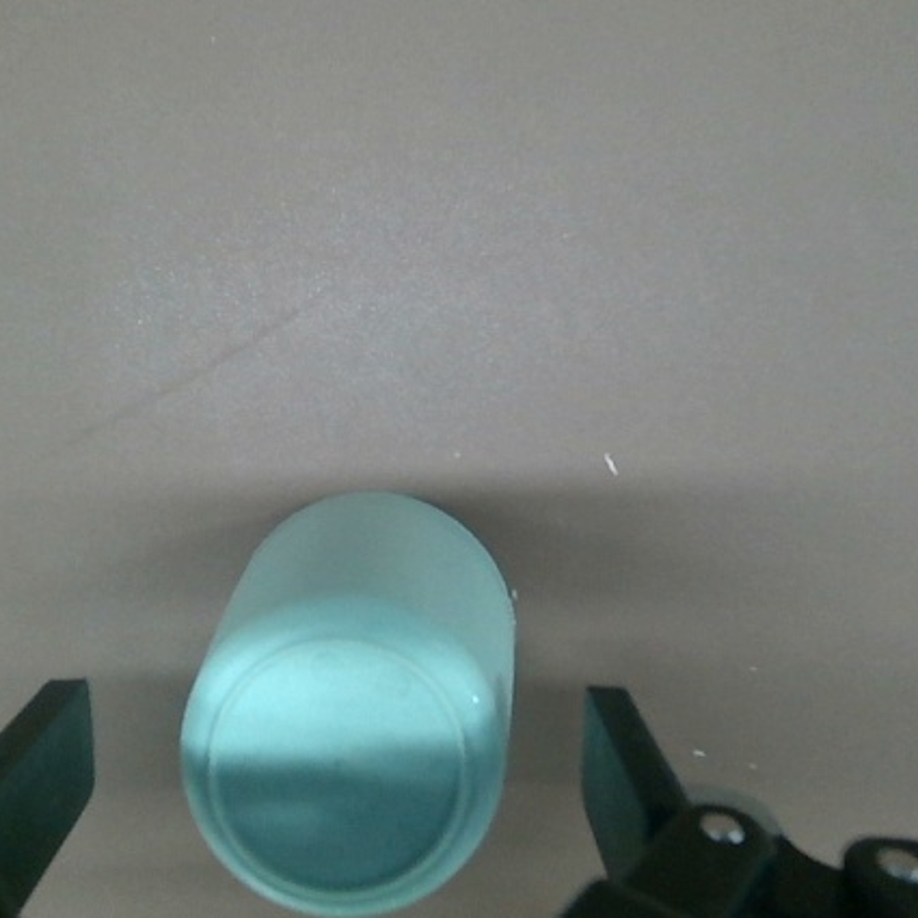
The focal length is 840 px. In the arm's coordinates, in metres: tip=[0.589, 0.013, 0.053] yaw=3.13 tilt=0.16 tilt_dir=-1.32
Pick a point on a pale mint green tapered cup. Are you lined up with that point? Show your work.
Pale mint green tapered cup: at (348, 711)
Spot straight below the gripper: (345, 707)
Offset right in the image ≈ 0.003 m
Offset up in the image ≈ 0.007 m
Image right, in the arm's axes = (cos(yaw), sin(yaw)) = (cos(3.13), sin(3.13)) = (-1.000, 0.012)
Image up, in the arm's axes = (-sin(yaw), cos(yaw)) = (-0.012, -1.000)
Move = offset right * image right + offset up * image up = 0.003 * (-1.000, 0.012) + 0.007 * (-0.012, -1.000) = (-0.003, -0.007) m
Target = tip + move = (0.589, 0.013) + (-0.003, -0.007) = (0.586, 0.006) m
Length of the move = sqrt((-0.003)^2 + (-0.007)^2) = 0.008 m
Lined up (within 0.02 m)? 0.008 < 0.02, so yes
